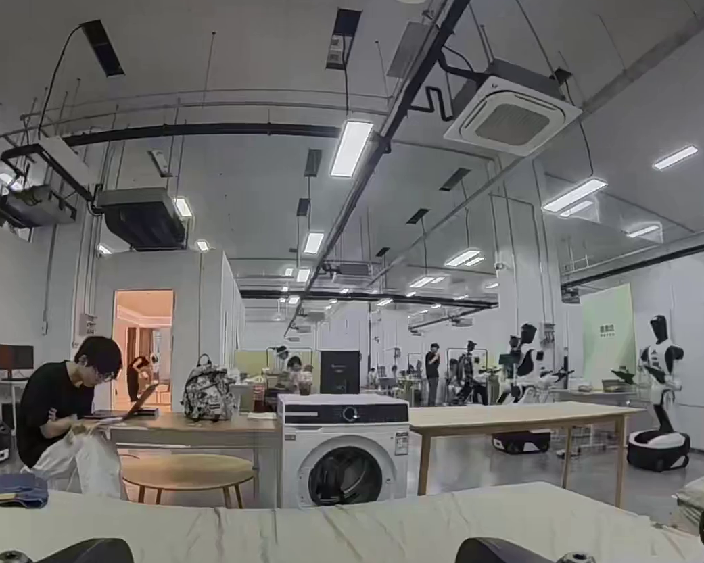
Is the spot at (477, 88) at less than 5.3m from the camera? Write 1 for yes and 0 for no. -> 1
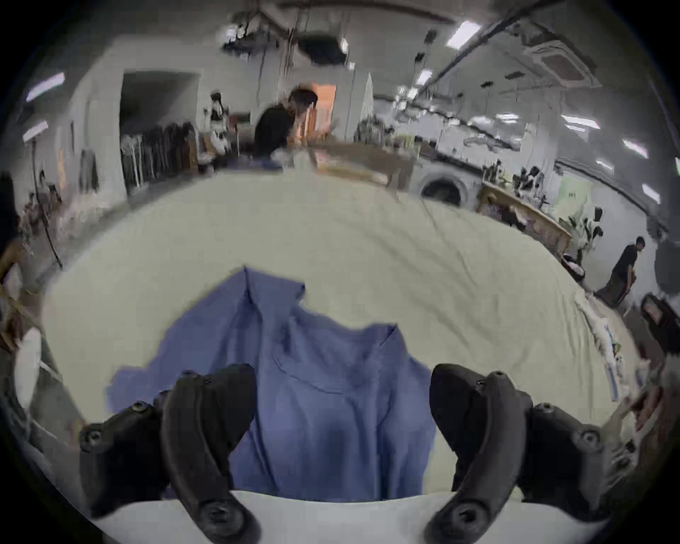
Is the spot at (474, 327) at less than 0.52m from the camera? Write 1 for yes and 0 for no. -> 1
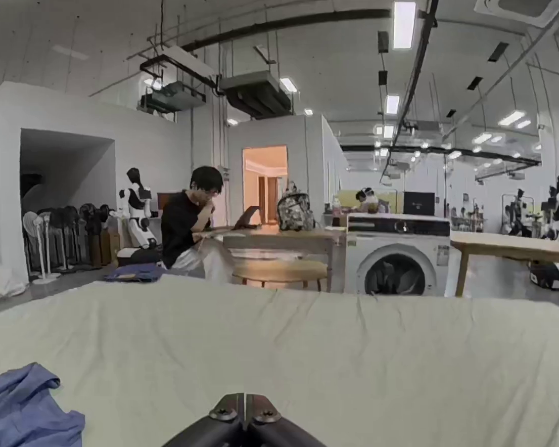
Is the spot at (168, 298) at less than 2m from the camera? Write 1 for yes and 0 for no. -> 1
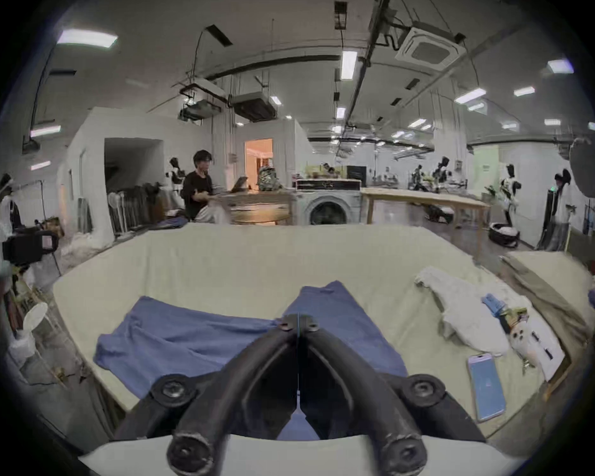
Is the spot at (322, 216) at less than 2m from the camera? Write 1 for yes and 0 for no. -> 1
